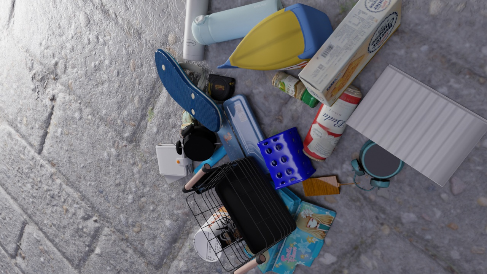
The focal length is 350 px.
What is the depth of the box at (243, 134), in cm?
86.4
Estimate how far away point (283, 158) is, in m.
0.757
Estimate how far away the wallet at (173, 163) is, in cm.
100.0
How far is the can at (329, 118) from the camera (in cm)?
74.0
